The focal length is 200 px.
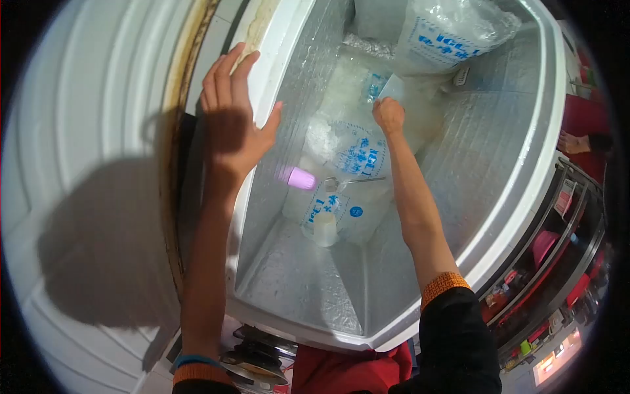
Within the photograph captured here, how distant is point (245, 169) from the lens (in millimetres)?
253

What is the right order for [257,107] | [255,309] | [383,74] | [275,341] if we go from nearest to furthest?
[257,107], [255,309], [383,74], [275,341]

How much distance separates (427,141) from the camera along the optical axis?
0.608 metres

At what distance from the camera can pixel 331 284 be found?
0.634m

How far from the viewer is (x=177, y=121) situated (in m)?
0.205

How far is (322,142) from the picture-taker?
0.632m

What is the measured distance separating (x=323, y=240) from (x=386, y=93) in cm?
58.0

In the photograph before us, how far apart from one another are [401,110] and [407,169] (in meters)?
0.234

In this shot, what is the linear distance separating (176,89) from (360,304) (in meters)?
0.716

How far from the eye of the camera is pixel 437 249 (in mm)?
261

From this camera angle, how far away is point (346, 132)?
0.648m

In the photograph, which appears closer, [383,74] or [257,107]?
[257,107]

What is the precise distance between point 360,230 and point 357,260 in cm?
12.5

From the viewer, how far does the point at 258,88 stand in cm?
24.8

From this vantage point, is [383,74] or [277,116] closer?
[277,116]

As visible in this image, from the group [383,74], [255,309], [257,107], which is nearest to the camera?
[257,107]

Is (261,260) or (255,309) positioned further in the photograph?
(261,260)

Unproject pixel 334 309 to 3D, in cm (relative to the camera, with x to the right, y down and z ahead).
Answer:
(7.1, 34.0, 55.0)

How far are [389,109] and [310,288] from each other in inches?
22.53

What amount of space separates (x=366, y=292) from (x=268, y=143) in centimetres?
59.1

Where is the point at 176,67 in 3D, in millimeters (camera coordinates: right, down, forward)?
(-153, -148, 155)

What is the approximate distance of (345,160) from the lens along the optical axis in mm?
649

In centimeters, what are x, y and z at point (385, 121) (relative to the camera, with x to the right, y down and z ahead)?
(19.1, -19.6, 46.7)
